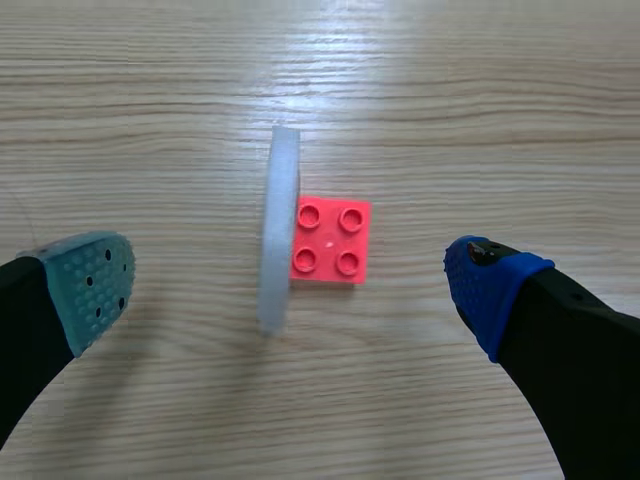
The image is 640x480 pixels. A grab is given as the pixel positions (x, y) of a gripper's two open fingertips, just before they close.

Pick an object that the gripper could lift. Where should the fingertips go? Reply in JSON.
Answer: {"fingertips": [[220, 238], [328, 242]]}

